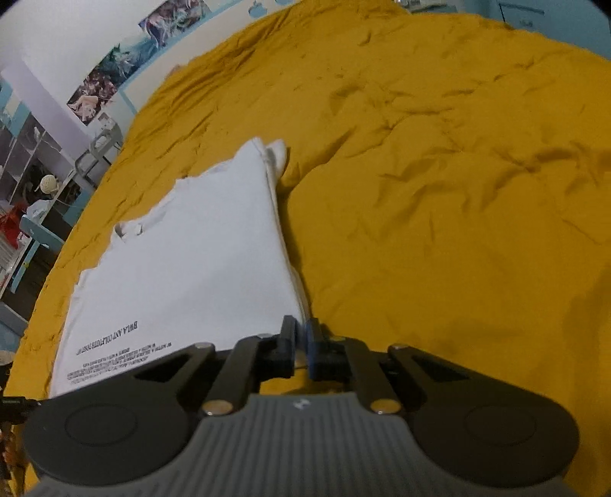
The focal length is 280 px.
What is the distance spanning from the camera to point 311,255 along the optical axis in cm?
21.6

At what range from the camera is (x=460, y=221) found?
160 mm

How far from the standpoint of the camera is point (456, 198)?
0.169 meters

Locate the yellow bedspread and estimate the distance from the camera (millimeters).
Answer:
[439,191], 180 millimeters

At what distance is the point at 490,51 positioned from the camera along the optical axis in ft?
0.922

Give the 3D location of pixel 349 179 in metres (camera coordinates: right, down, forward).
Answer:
(0.040, -0.067, 0.241)

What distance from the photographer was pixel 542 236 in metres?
0.124

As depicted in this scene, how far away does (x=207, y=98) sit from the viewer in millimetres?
1146

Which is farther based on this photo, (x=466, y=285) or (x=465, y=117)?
(x=465, y=117)

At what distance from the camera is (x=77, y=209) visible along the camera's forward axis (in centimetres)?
166.2

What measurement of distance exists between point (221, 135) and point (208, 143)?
37 mm

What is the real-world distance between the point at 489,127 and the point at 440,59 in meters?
0.248

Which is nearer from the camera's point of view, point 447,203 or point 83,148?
point 447,203

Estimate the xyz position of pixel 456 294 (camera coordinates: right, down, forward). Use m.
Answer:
(0.083, 0.021, 0.139)

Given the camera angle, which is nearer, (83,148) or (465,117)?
(465,117)

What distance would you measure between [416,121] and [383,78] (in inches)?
7.09

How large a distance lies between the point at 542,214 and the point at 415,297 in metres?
0.100

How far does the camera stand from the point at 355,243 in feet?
0.658
